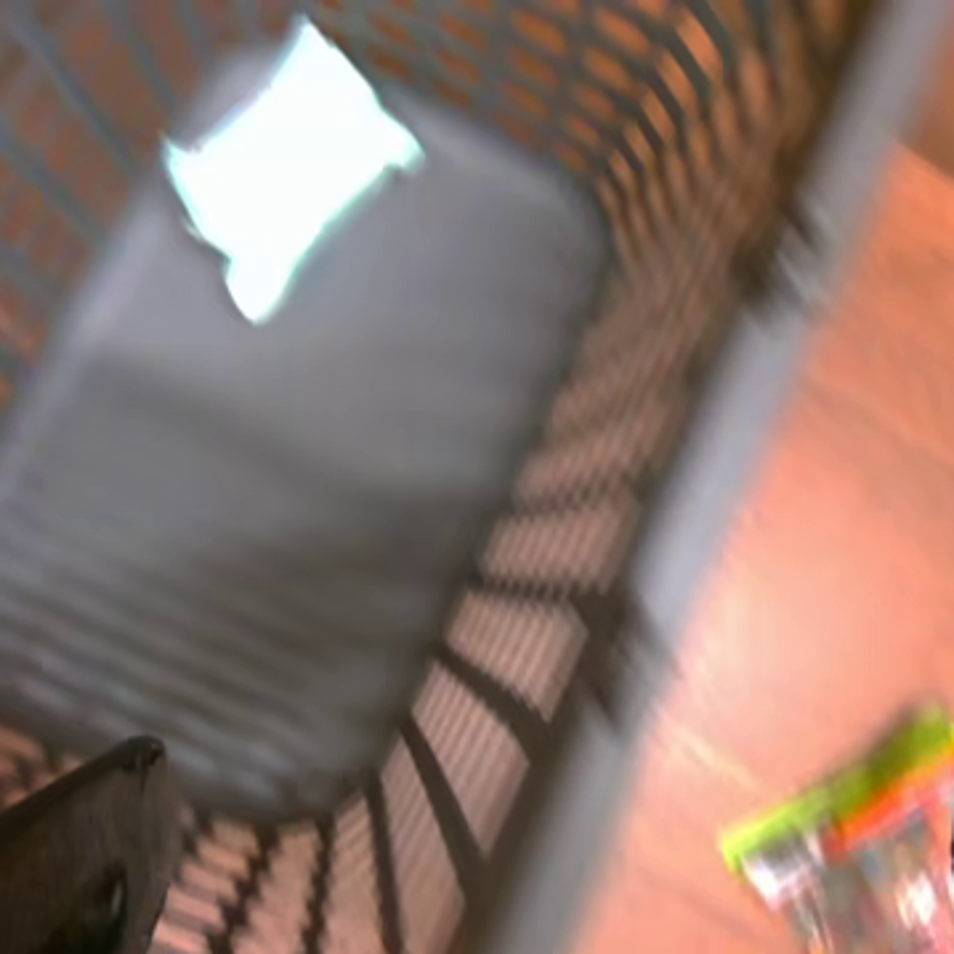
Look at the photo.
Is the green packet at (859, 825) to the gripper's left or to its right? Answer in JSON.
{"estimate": "right"}
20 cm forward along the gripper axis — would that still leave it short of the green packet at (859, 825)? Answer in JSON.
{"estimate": true}
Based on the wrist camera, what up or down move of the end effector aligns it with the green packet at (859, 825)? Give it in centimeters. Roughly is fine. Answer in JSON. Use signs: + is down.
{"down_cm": 31}
